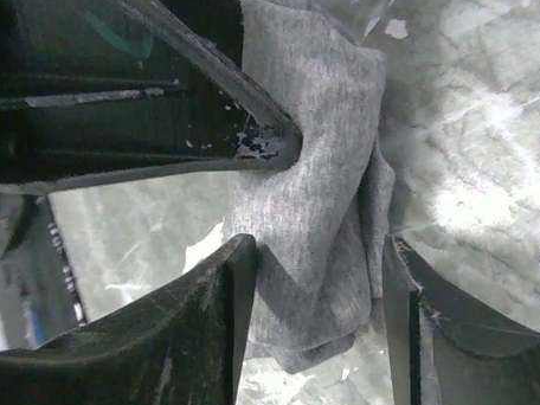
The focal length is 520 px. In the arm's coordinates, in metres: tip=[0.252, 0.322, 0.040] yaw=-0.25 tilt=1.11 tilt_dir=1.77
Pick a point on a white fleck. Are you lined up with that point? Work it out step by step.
White fleck: pixel (394, 31)
Going straight down, the gripper lands at: (319, 248)
Error right in the image: about 0.008 m
Error up in the image: about 0.070 m
Image right, in the arm's axes = (cos(yaw), sin(yaw)) = (cos(-0.25), sin(-0.25)) = (0.969, -0.247)
Image up, in the arm's axes = (-sin(yaw), cos(yaw)) = (0.247, 0.969)
Move = error right * image right + error up * image up = 0.008 * (0.969, -0.247) + 0.070 * (0.247, 0.969) = (0.025, 0.066) m
Goal = tip + move = (0.252, 0.322) + (0.025, 0.066) = (0.277, 0.388) m
Distance to move = sqrt(0.025^2 + 0.066^2) = 0.071 m
Lined up (within 0.02 m)? 0.071 >= 0.02, so no
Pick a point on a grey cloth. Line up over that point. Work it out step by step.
Grey cloth: pixel (310, 209)
Going straight down, the gripper lands at: (319, 248)
Error right in the image: about 0.000 m
Error up in the image: about 0.011 m
Image right, in the arm's axes = (cos(yaw), sin(yaw)) = (cos(-0.25), sin(-0.25)) = (0.969, -0.247)
Image up, in the arm's axes = (-sin(yaw), cos(yaw)) = (0.247, 0.969)
Move = error right * image right + error up * image up = 0.000 * (0.969, -0.247) + 0.011 * (0.247, 0.969) = (0.003, 0.011) m
Goal = tip + move = (0.252, 0.322) + (0.003, 0.011) = (0.255, 0.333) m
Distance to move = sqrt(0.003^2 + 0.011^2) = 0.011 m
Lined up before the move (within 0.02 m)? 0.011 < 0.02, so yes
